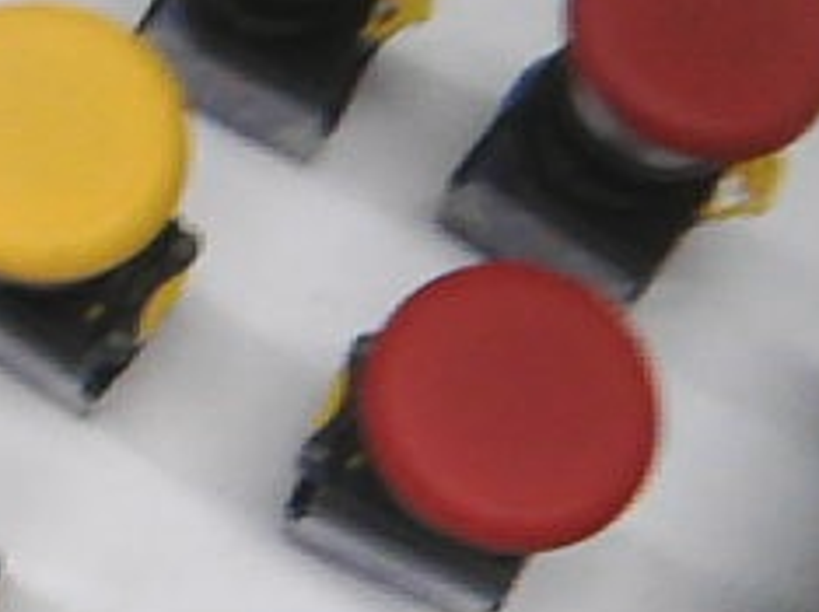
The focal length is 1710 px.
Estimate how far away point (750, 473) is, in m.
0.293
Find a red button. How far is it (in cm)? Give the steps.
Location: (505, 382)
Endpoints: (379, 341), (645, 474)
Span in the image = sqrt((645 - 379)**2 + (474 - 341)**2) = 297 px
True span ~ 3.7 cm
Depth = focal length * true span / span in the image = 1710 * 3.7 / 297 = 21.3 cm
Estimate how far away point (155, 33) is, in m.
0.279
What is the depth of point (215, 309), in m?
0.292
